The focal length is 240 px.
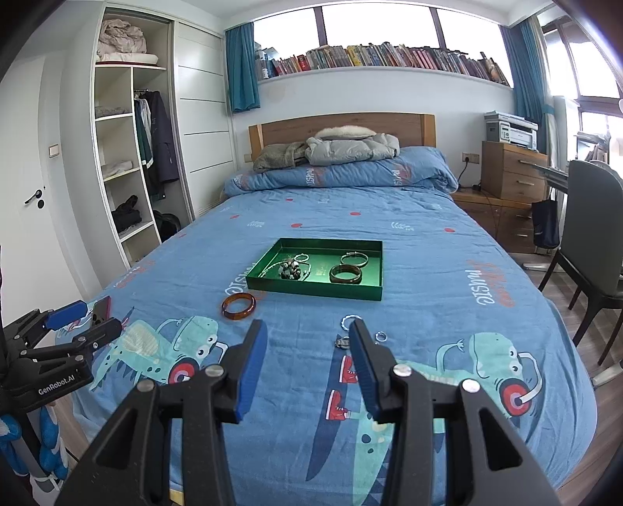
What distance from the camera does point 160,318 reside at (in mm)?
481

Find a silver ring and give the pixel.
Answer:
(350, 320)

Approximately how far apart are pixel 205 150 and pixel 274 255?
1519mm

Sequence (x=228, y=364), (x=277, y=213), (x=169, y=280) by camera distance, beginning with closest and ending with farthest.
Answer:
1. (x=228, y=364)
2. (x=169, y=280)
3. (x=277, y=213)

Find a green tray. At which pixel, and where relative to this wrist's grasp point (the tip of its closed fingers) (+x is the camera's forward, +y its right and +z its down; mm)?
(312,290), offset (367, 7, 24)

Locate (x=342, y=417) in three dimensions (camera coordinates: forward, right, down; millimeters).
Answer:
(268, 44, 206)

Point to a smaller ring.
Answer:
(381, 336)

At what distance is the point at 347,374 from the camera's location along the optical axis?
327 millimetres

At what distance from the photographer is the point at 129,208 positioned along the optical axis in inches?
47.44

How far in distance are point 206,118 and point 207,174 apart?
50.0 cm

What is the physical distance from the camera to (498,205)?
1.303 meters

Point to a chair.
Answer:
(592, 249)

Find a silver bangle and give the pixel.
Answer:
[355, 259]

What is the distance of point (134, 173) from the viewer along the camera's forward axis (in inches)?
46.02

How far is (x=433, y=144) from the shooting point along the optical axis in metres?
1.533

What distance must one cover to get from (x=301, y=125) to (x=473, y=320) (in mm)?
1904

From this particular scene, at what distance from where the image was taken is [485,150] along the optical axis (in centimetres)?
140.8

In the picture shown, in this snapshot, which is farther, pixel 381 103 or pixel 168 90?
pixel 381 103

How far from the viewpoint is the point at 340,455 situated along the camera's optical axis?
0.724 feet

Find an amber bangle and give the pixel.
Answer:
(238, 305)

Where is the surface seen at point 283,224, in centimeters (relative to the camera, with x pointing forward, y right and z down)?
(90.9, -9.7, -14.3)

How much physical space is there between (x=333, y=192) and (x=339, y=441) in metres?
1.271
